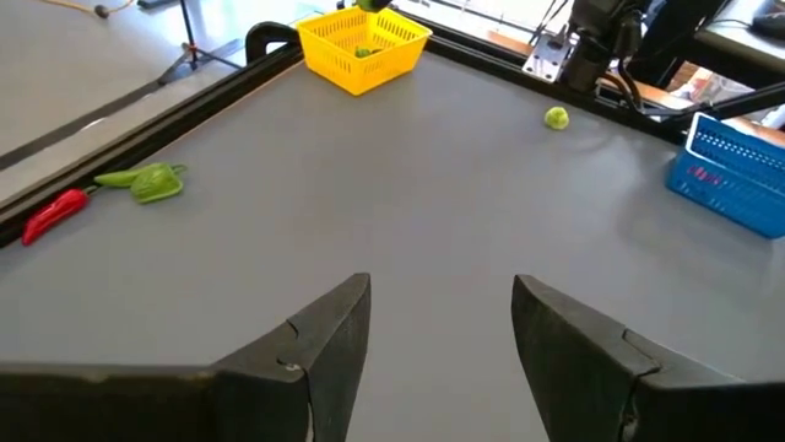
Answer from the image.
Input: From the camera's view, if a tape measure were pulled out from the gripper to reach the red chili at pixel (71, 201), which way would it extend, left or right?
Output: Left.
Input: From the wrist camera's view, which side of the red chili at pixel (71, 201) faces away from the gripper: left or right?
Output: Left.
